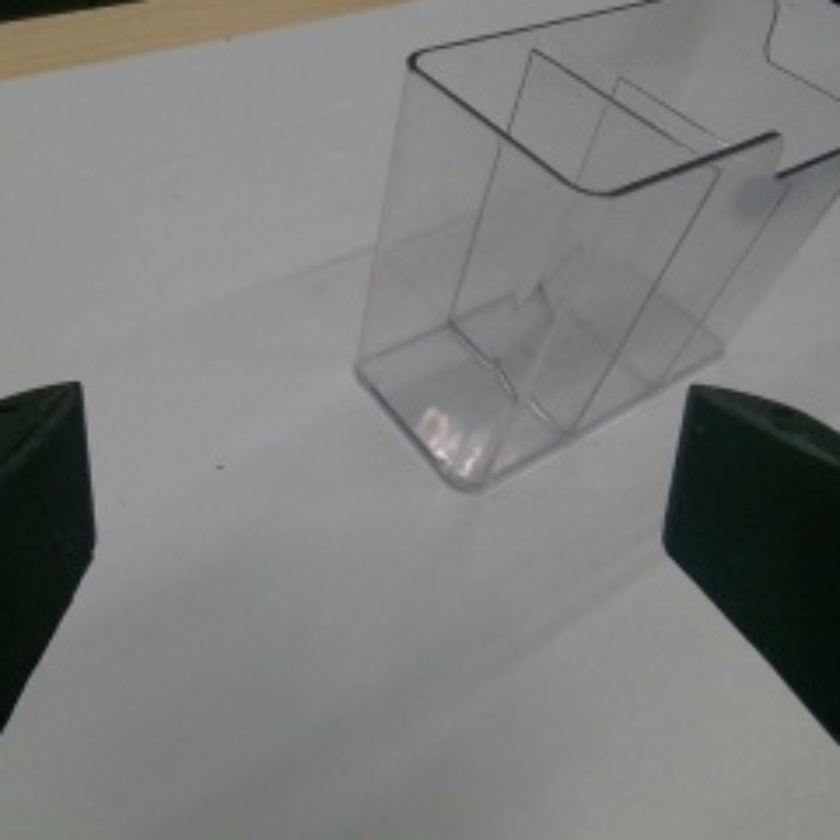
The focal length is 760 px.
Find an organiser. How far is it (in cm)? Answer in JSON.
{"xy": [505, 323], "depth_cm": 17.5}
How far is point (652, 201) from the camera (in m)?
0.15
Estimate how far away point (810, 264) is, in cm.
31.0
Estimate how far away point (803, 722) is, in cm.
18.8
